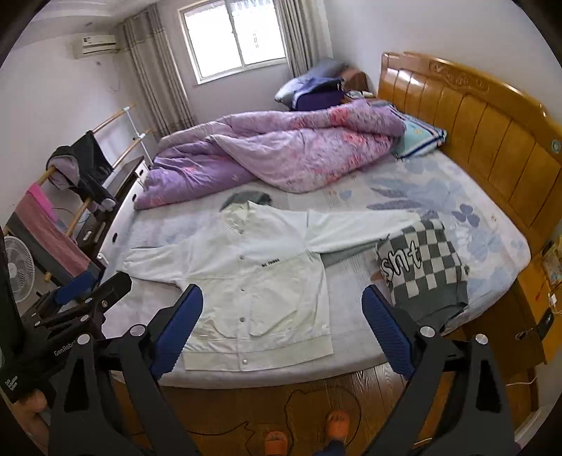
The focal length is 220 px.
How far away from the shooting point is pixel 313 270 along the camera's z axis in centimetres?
67.7

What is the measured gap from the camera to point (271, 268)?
71.1 cm

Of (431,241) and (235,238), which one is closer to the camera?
(431,241)

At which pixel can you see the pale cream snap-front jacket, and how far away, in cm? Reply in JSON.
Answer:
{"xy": [260, 281], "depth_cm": 68.5}

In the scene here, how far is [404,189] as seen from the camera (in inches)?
34.43

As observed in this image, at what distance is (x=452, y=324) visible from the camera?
454mm

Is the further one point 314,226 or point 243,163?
point 243,163

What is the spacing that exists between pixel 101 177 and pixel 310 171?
186.6cm

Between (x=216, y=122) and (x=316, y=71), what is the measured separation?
5.407 ft

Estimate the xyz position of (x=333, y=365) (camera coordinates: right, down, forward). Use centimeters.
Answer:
(13.9, 36.5, 48.8)

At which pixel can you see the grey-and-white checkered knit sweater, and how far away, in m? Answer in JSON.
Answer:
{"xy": [422, 274], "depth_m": 0.528}

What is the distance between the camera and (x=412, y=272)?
1.724 feet

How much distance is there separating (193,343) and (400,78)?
2.005 meters

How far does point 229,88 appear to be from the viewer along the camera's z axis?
2.645m

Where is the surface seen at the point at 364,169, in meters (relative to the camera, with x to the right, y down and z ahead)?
(0.420, -0.302, 1.013)

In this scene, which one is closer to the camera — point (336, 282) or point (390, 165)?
point (336, 282)

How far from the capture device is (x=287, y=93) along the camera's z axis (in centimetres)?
221.0

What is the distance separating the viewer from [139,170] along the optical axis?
6.824 ft

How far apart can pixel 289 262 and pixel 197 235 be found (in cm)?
42.5
